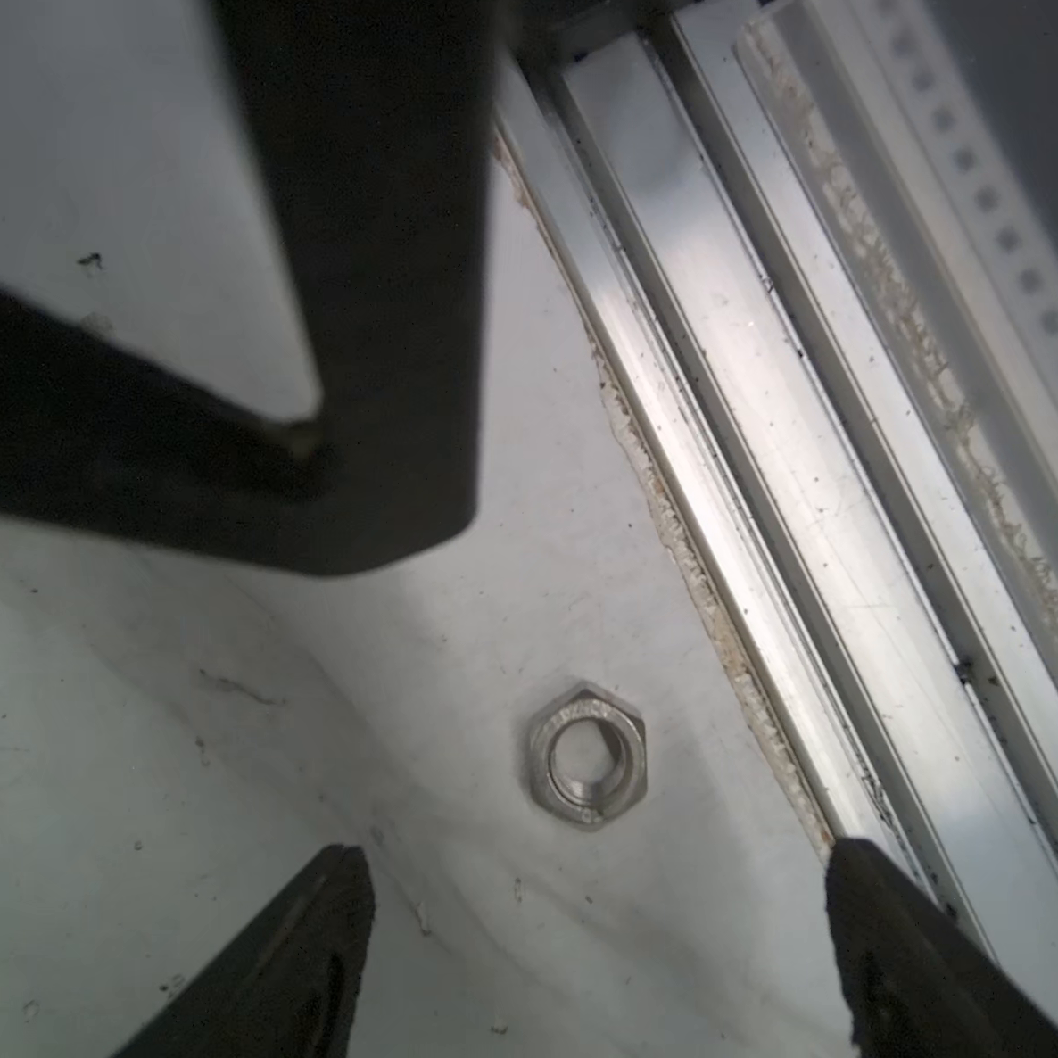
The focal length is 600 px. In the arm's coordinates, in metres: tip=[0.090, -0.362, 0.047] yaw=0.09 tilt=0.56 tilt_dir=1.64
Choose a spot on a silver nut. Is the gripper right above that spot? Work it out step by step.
Silver nut: at (583, 803)
Where the gripper would land: (570, 787)
Error right in the image ≈ 0.003 m
Error up in the image ≈ -0.003 m
Image right, in the arm's axes = (cos(yaw), sin(yaw)) = (cos(0.09), sin(0.09)) = (0.996, 0.090)
Image up, in the arm's axes = (-sin(yaw), cos(yaw)) = (-0.090, 0.996)
Move = error right · image right + error up · image up = 0.003 · (0.996, 0.090) + (-0.003) · (-0.090, 0.996) = (0.003, -0.003) m
Target = tip + move = (0.090, -0.362) + (0.003, -0.003) = (0.093, -0.365) m
Distance to move = √(0.003² + (-0.003)²) = 0.004 m
Lined up (within 0.02 m)? 0.004 < 0.02, so yes
